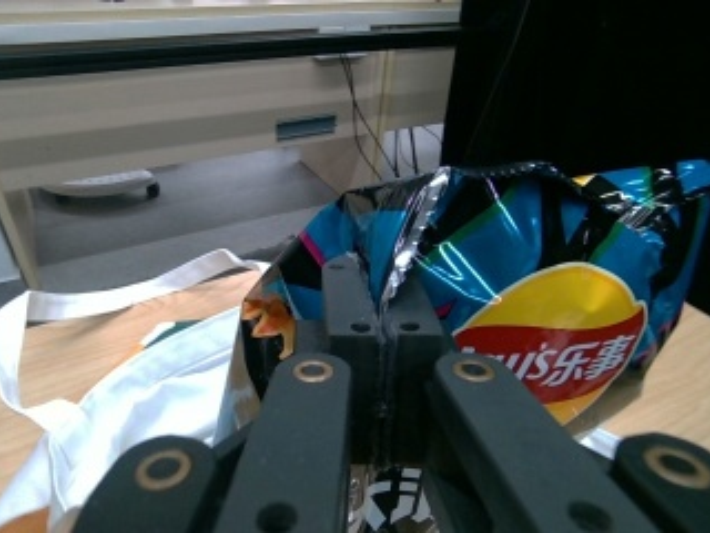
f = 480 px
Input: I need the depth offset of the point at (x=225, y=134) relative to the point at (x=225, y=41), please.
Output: It's 0.36 m farther away.
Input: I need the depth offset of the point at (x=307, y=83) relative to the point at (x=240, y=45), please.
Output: It's 0.45 m farther away.
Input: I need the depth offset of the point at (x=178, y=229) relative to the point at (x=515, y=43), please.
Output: It's 0.32 m farther away.
